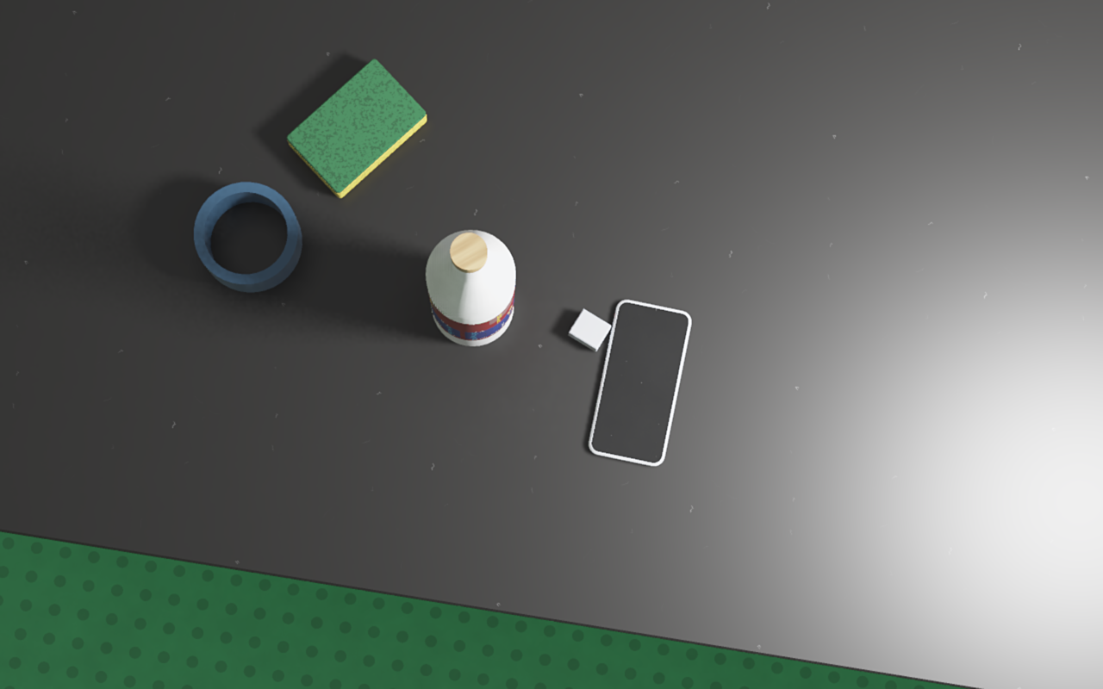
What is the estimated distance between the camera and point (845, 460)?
210.7 centimetres

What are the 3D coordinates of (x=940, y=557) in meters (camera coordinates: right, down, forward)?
(0.358, 0.196, 2.098)

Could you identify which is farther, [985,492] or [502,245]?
[985,492]

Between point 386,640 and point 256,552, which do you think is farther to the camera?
point 386,640

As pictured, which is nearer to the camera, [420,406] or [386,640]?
[420,406]

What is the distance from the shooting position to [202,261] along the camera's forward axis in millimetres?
2068

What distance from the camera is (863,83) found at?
84.77 inches

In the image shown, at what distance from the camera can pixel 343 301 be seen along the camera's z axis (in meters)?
2.115

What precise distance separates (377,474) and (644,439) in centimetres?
24.8

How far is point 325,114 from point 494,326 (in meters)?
0.267

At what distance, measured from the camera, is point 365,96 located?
2111 mm

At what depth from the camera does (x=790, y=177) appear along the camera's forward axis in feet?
7.021

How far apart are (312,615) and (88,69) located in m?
1.045

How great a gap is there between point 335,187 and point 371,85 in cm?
10.1

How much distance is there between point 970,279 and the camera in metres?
2.132

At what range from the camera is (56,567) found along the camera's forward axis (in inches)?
117.10

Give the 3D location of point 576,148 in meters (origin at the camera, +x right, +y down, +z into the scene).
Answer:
(0.024, -0.184, 2.138)

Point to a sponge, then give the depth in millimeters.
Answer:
[357, 128], 2107 millimeters
